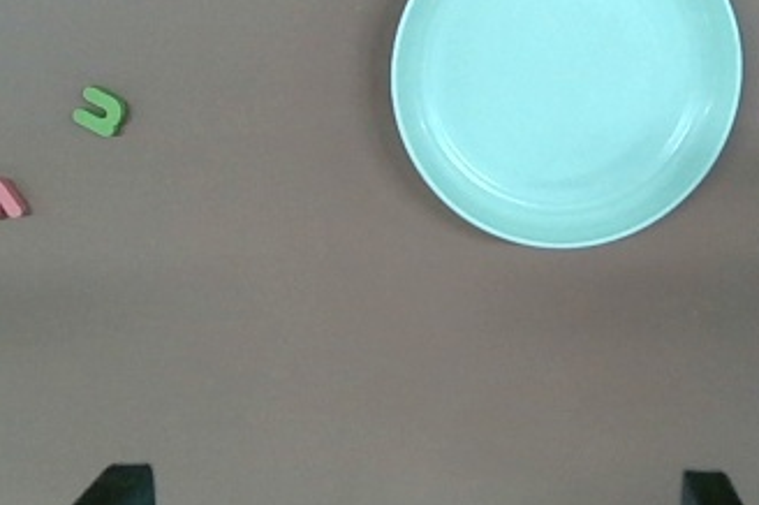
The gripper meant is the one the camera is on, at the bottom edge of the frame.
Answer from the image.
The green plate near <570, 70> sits 38.1 cm from the gripper's fingertips.
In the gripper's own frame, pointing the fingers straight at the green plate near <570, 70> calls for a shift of 6.4 cm to the right and 7.3 cm up.
